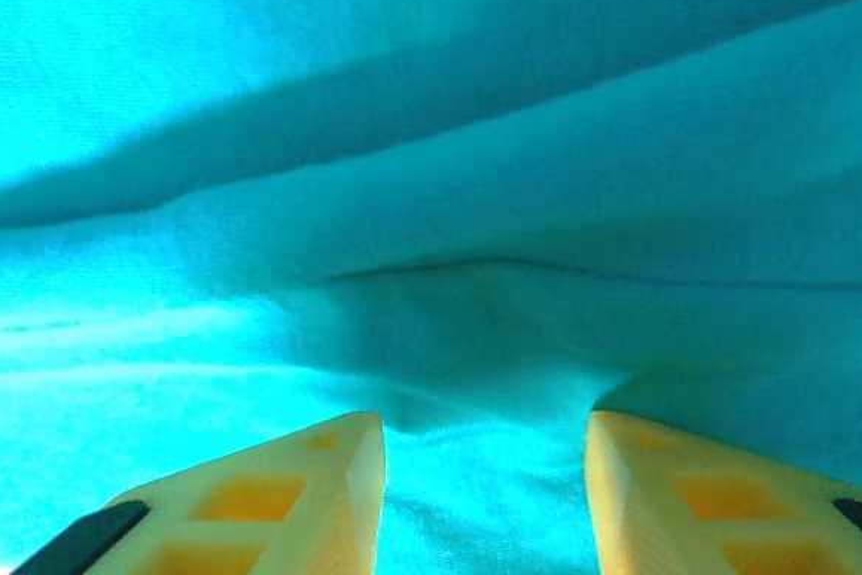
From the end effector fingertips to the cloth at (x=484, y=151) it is 2 inches.
